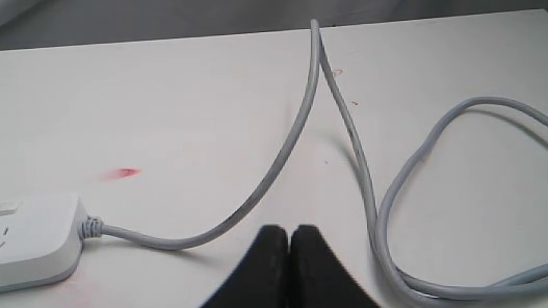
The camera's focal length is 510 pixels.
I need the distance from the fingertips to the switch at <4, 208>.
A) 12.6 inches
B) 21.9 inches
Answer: A
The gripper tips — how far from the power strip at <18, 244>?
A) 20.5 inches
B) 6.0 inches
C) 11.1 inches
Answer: C
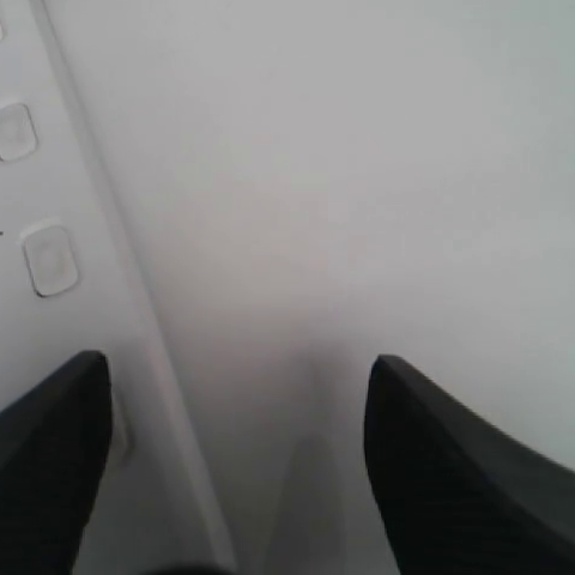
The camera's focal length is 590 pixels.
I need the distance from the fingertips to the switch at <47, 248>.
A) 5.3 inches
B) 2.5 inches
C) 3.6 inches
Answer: B
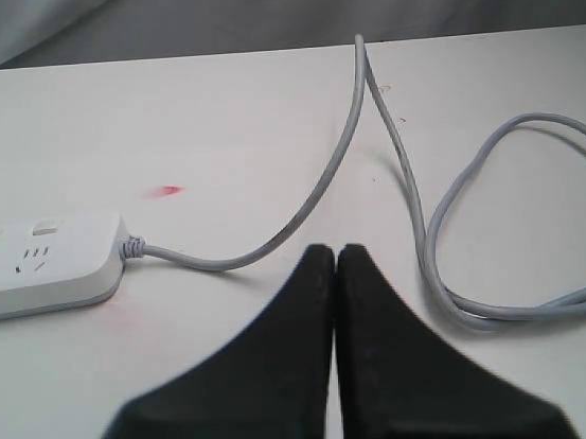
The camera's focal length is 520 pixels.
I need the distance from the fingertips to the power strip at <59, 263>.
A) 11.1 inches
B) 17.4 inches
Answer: A
